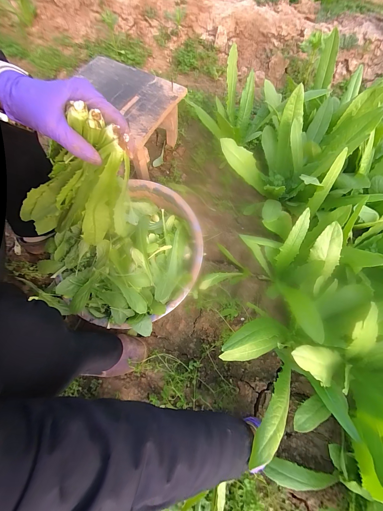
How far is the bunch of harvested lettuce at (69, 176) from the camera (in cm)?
34.3
